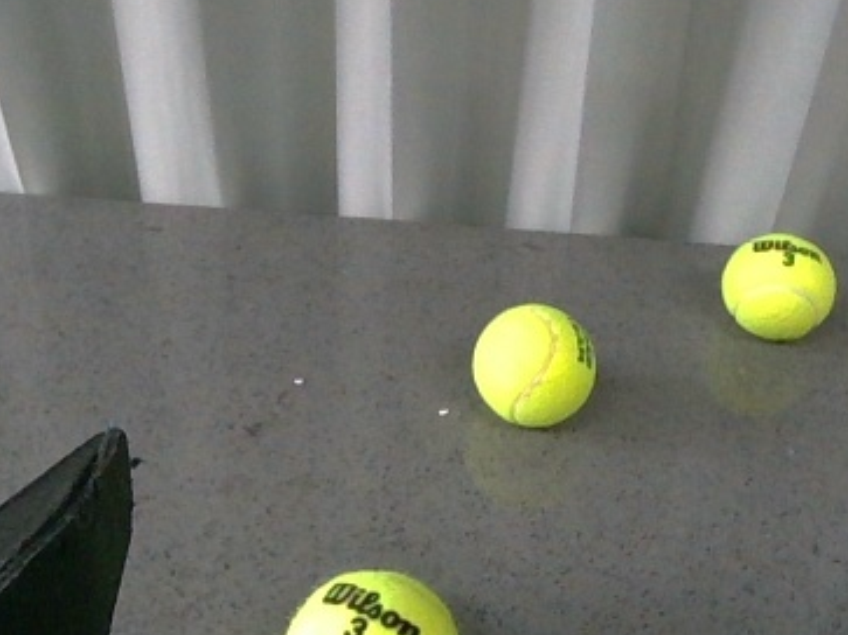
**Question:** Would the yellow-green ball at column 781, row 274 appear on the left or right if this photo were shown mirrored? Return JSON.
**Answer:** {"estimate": "left"}

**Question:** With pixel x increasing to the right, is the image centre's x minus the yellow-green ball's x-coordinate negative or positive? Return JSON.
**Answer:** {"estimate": "negative"}

